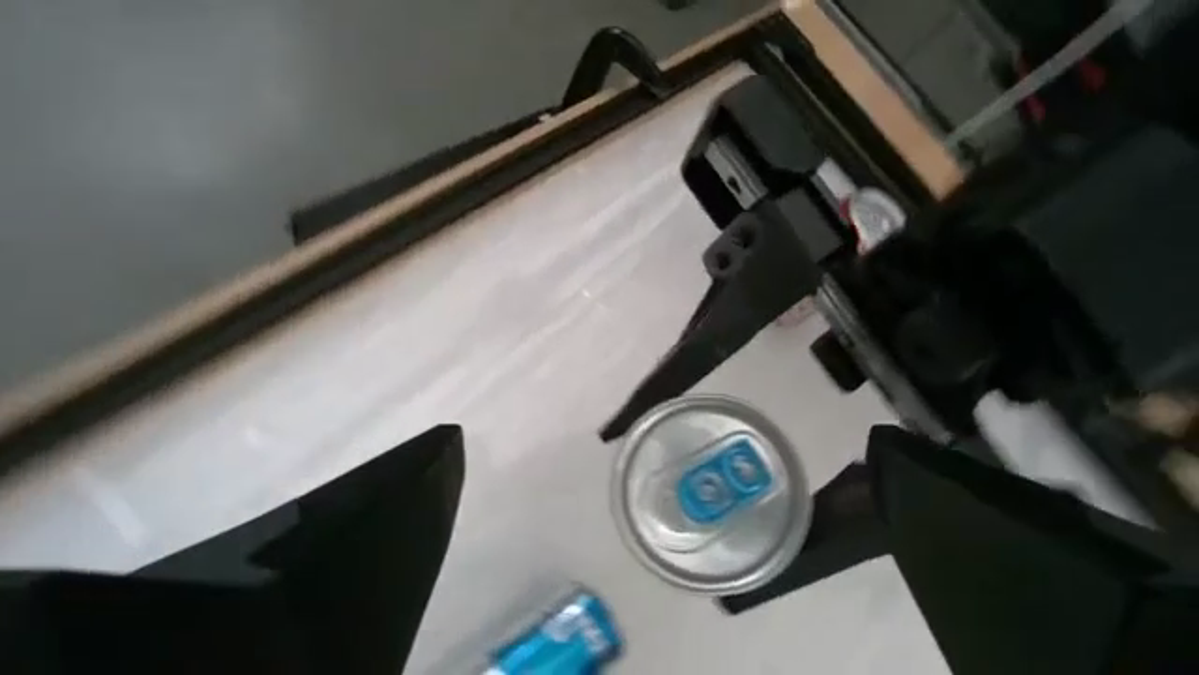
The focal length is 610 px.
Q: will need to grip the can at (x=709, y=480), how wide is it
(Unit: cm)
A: Somewhere near 4.9 centimeters.
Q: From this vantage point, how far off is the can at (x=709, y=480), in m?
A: The depth is 0.158 meters.
